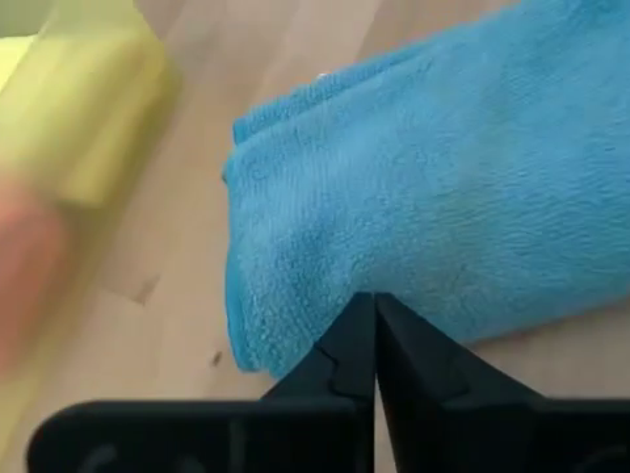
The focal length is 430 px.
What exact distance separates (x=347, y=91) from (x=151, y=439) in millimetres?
123

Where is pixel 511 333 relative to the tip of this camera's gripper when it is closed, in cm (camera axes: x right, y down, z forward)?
(3.8, 0.6, 0.4)

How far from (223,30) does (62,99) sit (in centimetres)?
9.2

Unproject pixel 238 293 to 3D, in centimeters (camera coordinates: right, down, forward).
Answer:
(-2.1, 1.6, 11.9)

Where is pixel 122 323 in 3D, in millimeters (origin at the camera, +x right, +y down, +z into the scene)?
(-79, 36, 177)

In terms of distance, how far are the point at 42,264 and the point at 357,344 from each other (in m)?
0.175

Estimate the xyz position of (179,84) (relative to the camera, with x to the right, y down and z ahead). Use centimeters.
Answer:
(-7.3, -8.2, 23.4)

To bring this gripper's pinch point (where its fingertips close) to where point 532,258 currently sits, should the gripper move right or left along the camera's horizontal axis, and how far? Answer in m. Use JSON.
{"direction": "right", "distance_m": 0.035}

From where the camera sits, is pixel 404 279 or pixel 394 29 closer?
pixel 404 279

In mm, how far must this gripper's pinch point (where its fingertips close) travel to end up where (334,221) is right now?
27

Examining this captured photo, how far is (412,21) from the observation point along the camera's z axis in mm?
178

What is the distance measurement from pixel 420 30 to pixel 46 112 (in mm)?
164

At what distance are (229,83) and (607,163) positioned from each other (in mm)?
174

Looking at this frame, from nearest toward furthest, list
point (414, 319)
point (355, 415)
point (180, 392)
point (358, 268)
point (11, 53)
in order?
point (355, 415) → point (414, 319) → point (358, 268) → point (180, 392) → point (11, 53)

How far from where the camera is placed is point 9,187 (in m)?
0.182

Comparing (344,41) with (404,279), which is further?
(344,41)

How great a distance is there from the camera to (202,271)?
0.558 feet

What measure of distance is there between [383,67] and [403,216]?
5.7 centimetres

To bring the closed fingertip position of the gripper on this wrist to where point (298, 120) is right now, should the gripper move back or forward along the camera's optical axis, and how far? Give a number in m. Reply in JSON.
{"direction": "forward", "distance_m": 0.030}

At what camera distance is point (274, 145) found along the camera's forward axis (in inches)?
5.42

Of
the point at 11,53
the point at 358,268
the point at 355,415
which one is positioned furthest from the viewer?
the point at 11,53

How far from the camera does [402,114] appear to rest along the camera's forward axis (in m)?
0.123

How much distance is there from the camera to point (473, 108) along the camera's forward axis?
0.377 feet

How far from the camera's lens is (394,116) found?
0.408ft

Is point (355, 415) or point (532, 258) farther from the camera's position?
point (532, 258)

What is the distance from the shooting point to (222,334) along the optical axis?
0.154 metres

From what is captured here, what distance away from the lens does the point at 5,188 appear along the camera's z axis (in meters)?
0.182
